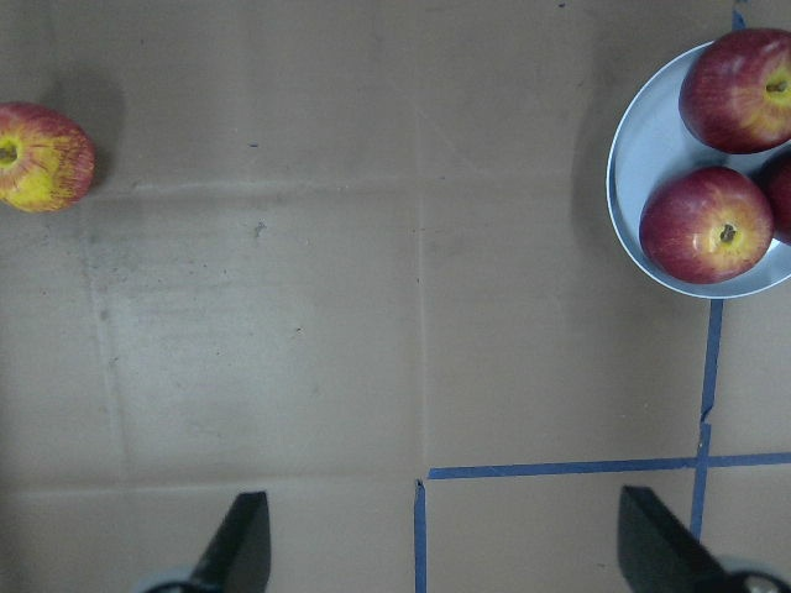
Straight-line distance from the fingertips of the gripper to the plate at (655, 148): greater than 200mm?
Answer: Yes
Say right or left: where is the apple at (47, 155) relative to the gripper jaws in the photo?
Answer: Left
Will moving the gripper forward by 300mm overshoot the apple at the fingertips?
Answer: Yes
